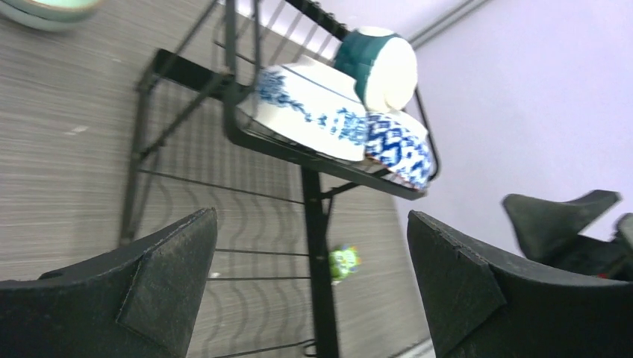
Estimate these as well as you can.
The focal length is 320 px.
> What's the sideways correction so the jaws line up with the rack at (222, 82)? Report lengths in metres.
Close to 0.068 metres left.
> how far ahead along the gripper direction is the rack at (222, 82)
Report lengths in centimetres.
Roughly 13.0 centimetres ahead of the tips.
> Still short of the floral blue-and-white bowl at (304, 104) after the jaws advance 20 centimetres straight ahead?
no
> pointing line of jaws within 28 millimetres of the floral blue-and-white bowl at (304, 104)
yes
